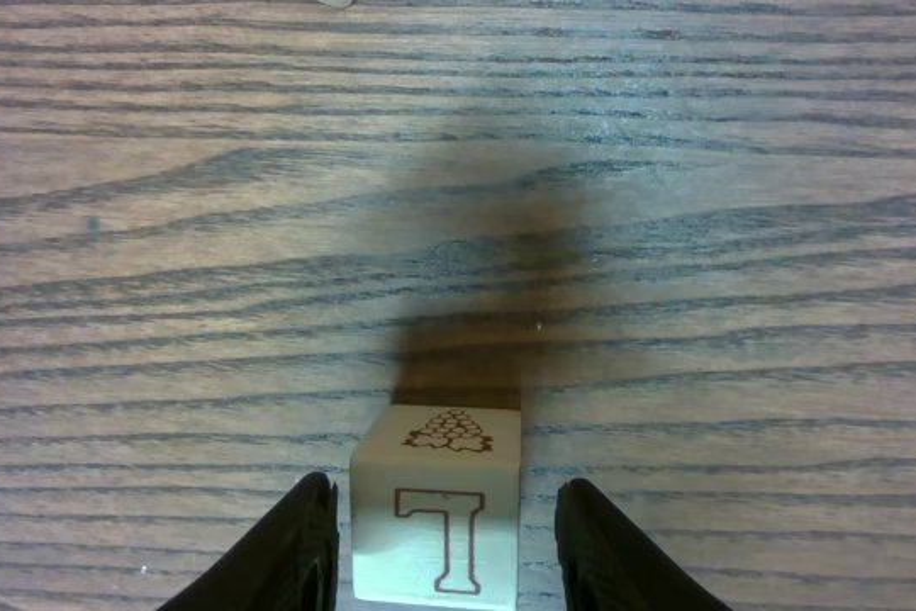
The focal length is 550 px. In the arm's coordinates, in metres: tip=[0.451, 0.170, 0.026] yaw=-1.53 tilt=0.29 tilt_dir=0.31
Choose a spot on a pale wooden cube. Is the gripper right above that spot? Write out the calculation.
Pale wooden cube: pixel (435, 464)
Spot straight below the gripper: (461, 499)
Offset right in the image ≈ -0.005 m
Offset up in the image ≈ 0.006 m
Image right, in the arm's axes = (cos(yaw), sin(yaw)) = (cos(-1.53), sin(-1.53)) = (0.041, -0.999)
Image up, in the arm's axes = (-sin(yaw), cos(yaw)) = (0.999, 0.041)
Move = offset right × image right + offset up × image up = -0.005 × (0.041, -0.999) + 0.006 × (0.999, 0.041) = (0.006, 0.005) m
Goal = tip + move = (0.451, 0.170) + (0.006, 0.005) = (0.457, 0.175) m
Length of the move = √(0.006² + 0.005²) = 0.008 m
Lined up (within 0.02 m)? 0.008 < 0.02, so yes
